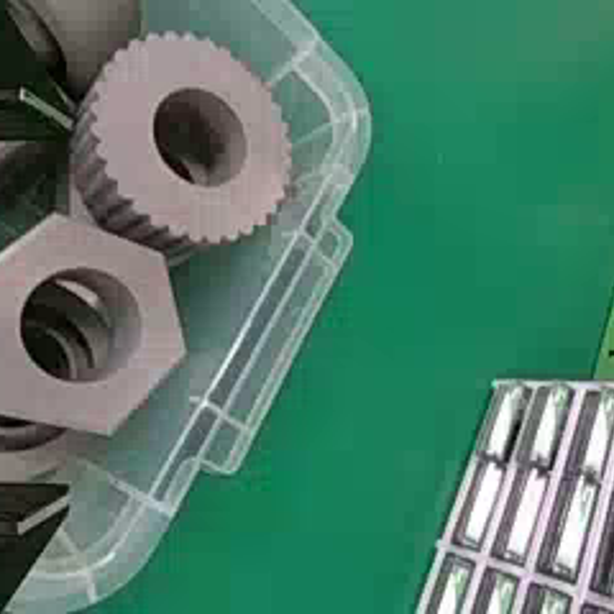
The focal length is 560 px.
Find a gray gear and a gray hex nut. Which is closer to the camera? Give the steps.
Gray gear: pixel (180, 152), depth: about 31.7 cm
Gray hex nut: pixel (67, 251), depth: about 23.5 cm
Comparison: 23.5 < 31.7
Closer to the camera: gray hex nut
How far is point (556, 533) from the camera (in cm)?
41.1
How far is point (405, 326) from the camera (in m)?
0.488
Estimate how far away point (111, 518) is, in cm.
22.5
